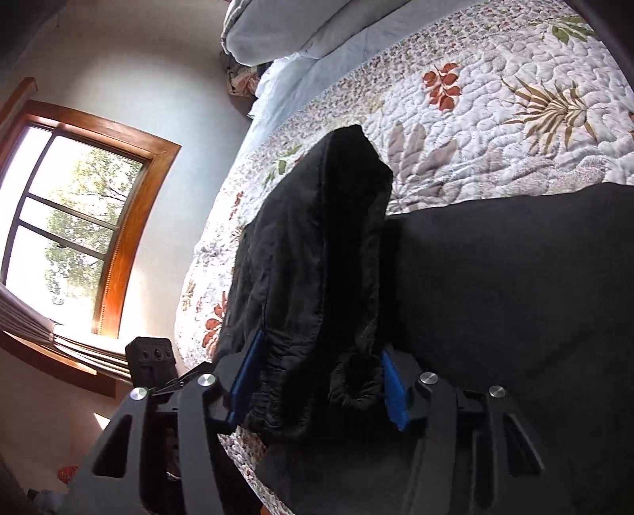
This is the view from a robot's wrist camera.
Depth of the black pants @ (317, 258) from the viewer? The black pants @ (317, 258) appears at a camera distance of 105mm.
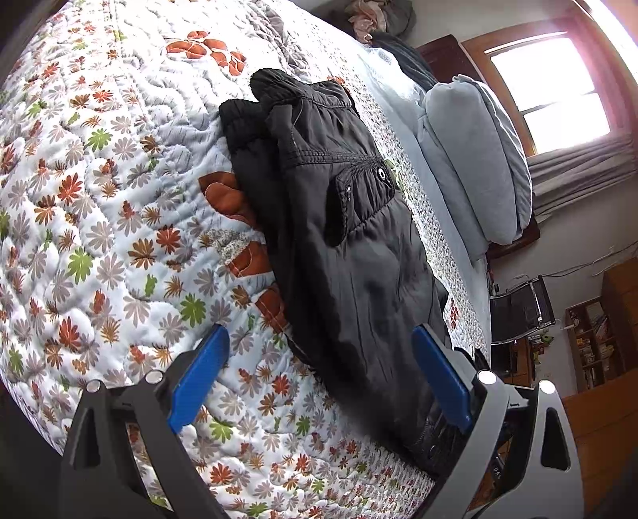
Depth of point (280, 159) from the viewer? Point (280, 159) appears at a camera distance of 116mm.
